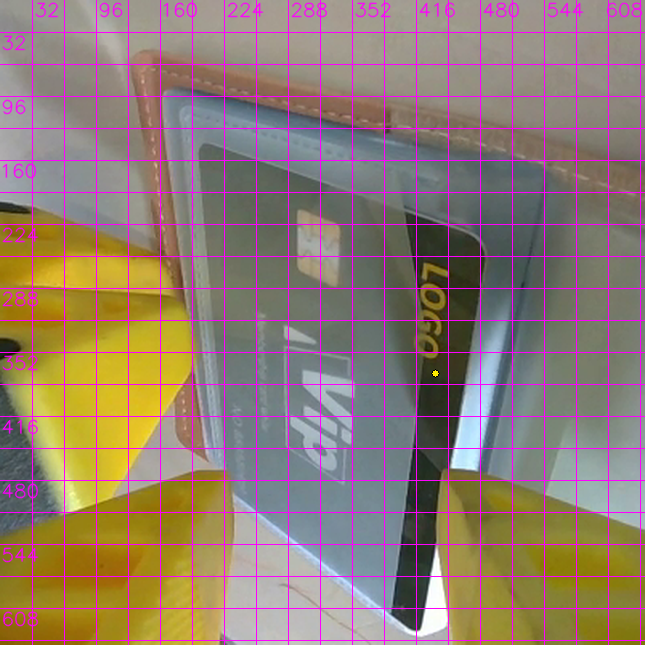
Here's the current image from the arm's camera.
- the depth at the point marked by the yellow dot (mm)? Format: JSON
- {"value_mm": 96}
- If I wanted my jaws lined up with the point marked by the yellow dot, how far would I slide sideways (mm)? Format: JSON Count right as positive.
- {"right_mm": 15}
